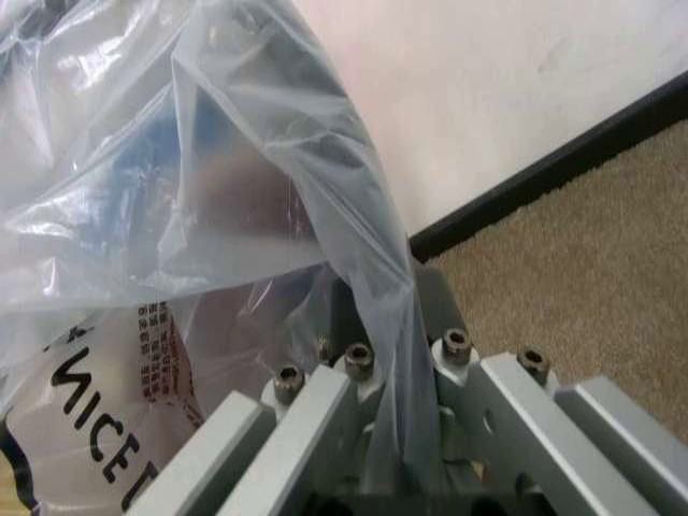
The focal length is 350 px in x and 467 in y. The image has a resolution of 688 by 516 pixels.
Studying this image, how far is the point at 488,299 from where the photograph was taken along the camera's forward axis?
18.01 inches

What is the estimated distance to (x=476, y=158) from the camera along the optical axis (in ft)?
1.38

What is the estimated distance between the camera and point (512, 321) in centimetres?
43.3

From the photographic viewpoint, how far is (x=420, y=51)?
32.8cm

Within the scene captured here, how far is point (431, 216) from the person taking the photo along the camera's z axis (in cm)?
47.3

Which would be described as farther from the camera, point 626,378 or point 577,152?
point 577,152

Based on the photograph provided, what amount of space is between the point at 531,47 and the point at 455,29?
0.09 m

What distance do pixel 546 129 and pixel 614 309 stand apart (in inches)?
6.63

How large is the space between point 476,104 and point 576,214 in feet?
0.60

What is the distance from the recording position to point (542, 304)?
1.385 feet

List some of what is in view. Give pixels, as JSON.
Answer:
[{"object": "bag", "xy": [226, 161]}]

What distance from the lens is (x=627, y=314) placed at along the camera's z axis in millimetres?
374

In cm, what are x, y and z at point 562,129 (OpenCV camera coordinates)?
(26.2, -11.6, 40.8)

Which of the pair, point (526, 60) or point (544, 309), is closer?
point (526, 60)

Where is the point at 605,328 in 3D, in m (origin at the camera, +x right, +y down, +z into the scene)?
(0.291, 0.056, 0.380)

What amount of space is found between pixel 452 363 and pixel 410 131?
0.32 meters

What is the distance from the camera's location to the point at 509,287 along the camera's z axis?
0.45 metres
